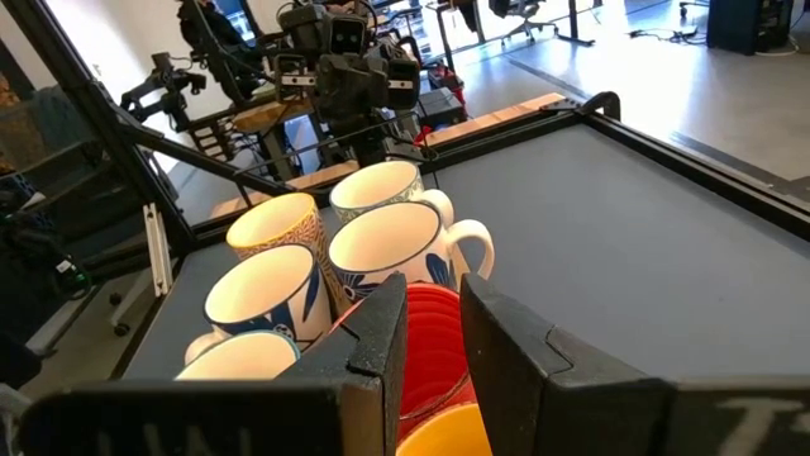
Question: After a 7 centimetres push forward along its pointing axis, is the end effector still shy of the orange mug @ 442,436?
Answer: no

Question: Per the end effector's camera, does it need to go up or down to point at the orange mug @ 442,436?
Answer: down

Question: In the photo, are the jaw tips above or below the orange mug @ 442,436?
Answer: above

